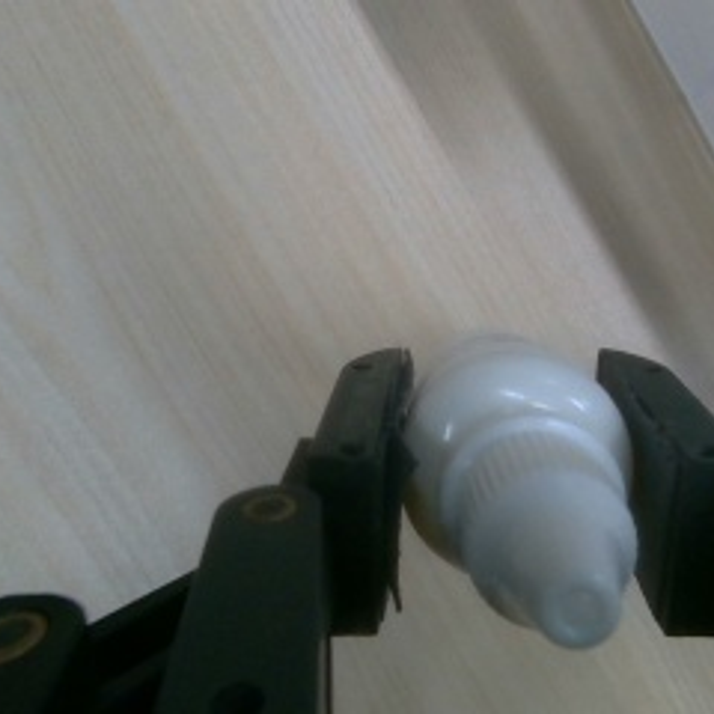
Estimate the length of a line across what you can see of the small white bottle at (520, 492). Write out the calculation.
Real span ≈ 2.8 cm
Endpoints: (408, 497), (628, 488)
Span in pixels = √((628 − 408)² + (497 − 488)²) = 220 px
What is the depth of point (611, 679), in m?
0.167
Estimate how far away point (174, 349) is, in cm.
15.0
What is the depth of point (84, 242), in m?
0.146
